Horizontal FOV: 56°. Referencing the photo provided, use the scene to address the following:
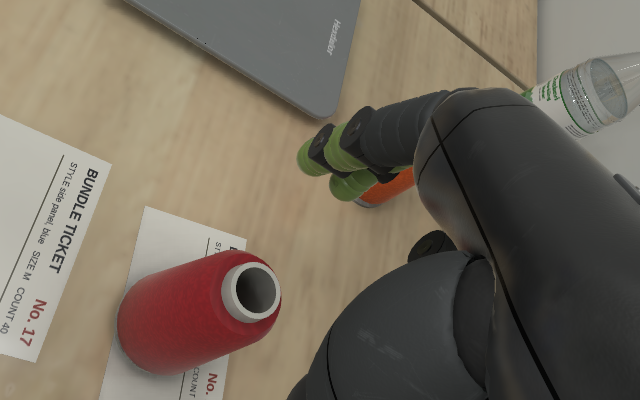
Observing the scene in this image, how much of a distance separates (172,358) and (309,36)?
29.6cm

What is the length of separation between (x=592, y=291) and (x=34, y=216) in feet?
1.085

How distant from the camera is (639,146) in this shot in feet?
1.939

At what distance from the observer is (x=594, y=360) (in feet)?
0.242

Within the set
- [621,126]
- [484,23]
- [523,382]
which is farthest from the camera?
[484,23]

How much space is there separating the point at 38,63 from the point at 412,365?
0.352 metres

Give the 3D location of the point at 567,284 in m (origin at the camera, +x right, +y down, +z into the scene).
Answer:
(0.034, 0.012, 0.082)

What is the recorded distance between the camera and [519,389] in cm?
8.0

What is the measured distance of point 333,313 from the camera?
45.0 centimetres

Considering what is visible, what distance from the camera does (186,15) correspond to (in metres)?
0.430

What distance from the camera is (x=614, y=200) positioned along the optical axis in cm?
9.6

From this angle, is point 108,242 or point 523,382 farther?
point 108,242

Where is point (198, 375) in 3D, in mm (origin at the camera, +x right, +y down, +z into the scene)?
(-76, 109, 372)

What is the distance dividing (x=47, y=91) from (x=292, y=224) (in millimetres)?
190

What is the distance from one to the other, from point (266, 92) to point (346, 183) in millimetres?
271

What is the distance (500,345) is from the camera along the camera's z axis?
0.085m

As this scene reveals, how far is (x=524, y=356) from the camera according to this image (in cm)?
8.1

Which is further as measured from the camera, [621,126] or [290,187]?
[621,126]

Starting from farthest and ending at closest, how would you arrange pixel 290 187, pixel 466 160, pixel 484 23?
pixel 484 23 > pixel 290 187 > pixel 466 160

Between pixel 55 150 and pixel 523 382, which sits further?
pixel 55 150

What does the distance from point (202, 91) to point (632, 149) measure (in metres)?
0.430

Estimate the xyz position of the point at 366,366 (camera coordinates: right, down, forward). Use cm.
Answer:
(0.8, 2.9, 10.4)

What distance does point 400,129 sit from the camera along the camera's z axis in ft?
0.512
